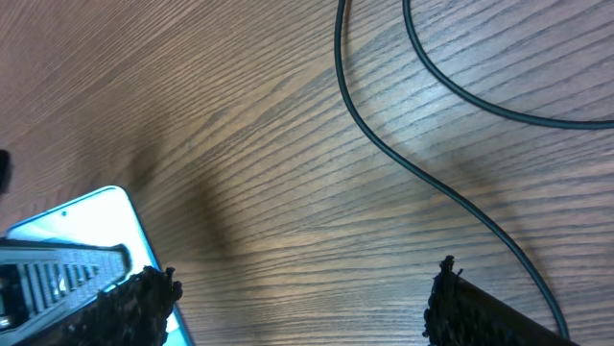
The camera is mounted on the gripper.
> How far am I from the phone, measured at the fingertips? (Unit: inches) Round it.
The phone sits 7 inches from the gripper's fingertips.
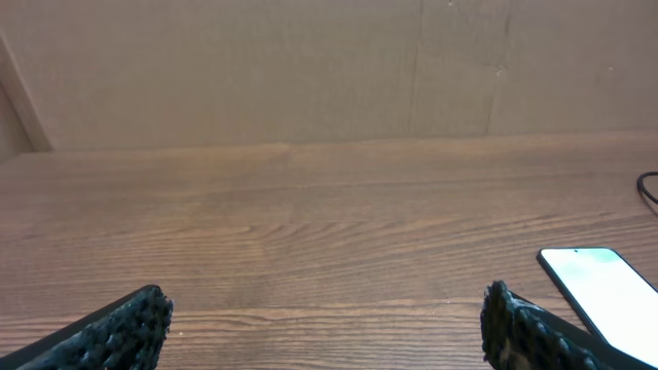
> How far am I from the phone, measured at the fingertips? (Unit: inches) Round it.
The phone sits 12 inches from the gripper's fingertips.
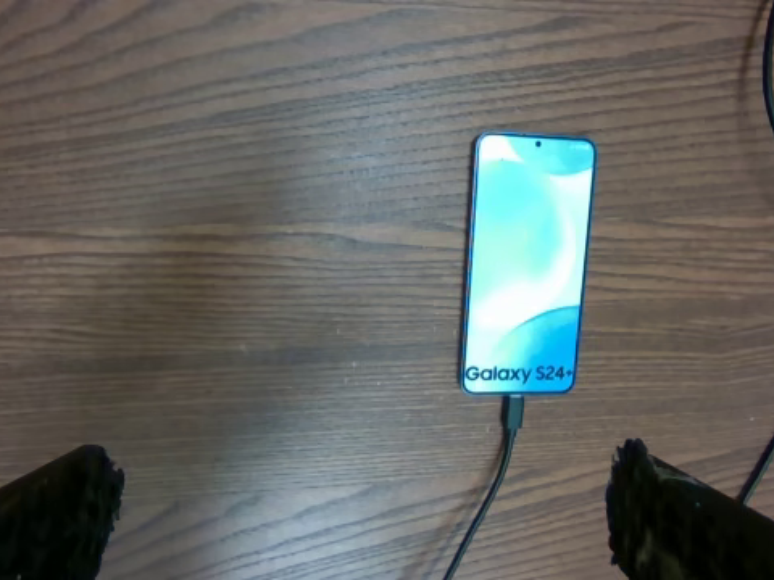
> How far am I from the phone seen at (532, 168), measured at the fingertips? (Unit: inches) Round it.
The phone sits 10 inches from the gripper's fingertips.
